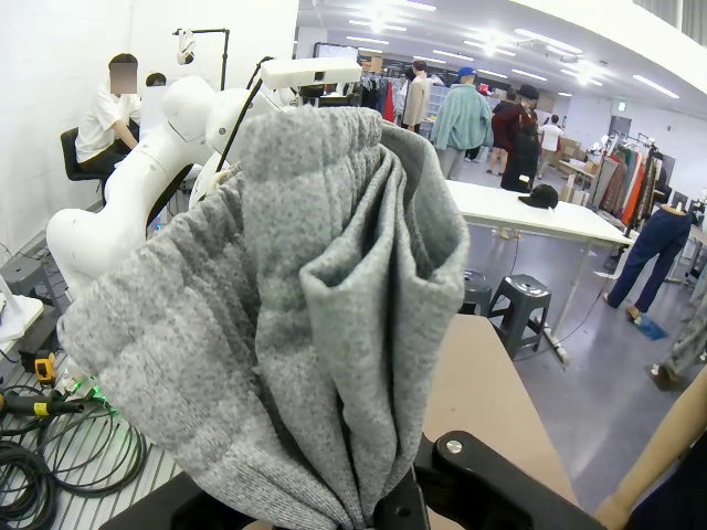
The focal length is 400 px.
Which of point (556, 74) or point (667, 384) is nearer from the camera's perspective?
point (667, 384)

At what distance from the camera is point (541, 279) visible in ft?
10.91

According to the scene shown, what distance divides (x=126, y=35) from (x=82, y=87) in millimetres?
751

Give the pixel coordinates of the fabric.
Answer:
(309, 330)

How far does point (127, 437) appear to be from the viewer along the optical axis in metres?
0.65

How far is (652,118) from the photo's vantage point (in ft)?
15.91

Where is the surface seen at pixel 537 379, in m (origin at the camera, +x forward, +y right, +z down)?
(2.114, 1.068, 0.608)

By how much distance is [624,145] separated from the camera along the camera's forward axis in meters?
4.10

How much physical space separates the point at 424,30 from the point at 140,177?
5.83 metres

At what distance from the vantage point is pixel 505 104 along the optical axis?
3608 millimetres

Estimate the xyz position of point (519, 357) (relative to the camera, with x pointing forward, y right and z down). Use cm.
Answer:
(230.1, 102.5, 50.9)

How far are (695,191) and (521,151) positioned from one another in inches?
138.27

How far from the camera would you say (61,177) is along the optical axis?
8.420 ft

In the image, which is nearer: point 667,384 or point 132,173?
point 132,173

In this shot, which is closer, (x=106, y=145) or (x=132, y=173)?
(x=132, y=173)

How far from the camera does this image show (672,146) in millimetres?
4587

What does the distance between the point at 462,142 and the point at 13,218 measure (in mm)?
3948

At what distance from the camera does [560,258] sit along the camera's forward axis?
152.03 inches
